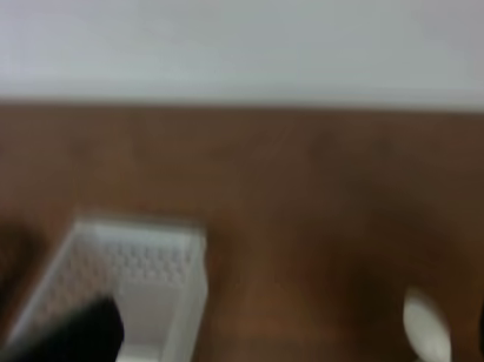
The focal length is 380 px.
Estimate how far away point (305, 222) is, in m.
0.438
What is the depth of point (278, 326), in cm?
36.7
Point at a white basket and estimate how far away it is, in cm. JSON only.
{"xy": [133, 261], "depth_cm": 37.8}
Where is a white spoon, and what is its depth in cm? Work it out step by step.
Position in the image: (429, 337)
Opposite edges: (416, 354), (449, 338)
Apparent span = √((449 − 416)² + (354 − 338)²) = 37 px
Actual span ≈ 3.6 cm
Depth = focal length × actual span / apparent span = 380 × 3.6 / 37 = 37.0 cm
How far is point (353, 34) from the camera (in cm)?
50.2
